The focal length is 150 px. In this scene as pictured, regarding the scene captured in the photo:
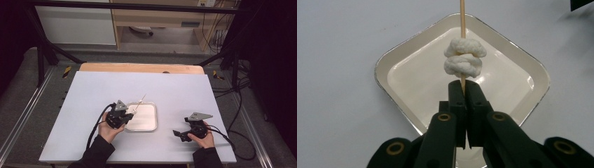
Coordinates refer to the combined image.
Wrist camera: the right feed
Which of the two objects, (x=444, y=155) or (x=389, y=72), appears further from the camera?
(x=389, y=72)

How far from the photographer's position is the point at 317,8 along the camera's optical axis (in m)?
0.22

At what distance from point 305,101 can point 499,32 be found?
251 millimetres

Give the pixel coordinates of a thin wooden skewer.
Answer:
[462,18]

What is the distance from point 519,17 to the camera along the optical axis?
24.2 centimetres

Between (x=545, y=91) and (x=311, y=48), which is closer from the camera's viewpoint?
(x=545, y=91)

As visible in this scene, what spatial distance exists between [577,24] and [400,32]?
273 mm

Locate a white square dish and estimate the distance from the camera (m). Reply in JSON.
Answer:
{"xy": [412, 75], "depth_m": 0.177}

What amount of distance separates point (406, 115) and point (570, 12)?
1.017ft

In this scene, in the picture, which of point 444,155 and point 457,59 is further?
point 457,59

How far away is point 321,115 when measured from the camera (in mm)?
151

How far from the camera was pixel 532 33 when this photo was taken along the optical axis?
226 mm

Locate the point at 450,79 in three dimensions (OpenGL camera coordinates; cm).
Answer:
(0.6, 0.5, -17.8)

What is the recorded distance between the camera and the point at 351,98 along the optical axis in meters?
0.16

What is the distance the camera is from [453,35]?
0.21 metres

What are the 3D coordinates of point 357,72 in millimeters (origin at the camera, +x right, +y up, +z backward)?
(-102, 13, -177)

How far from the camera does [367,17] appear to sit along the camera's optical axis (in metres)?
0.22

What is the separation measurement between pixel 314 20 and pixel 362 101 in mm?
151

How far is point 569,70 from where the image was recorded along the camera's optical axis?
19.6 centimetres
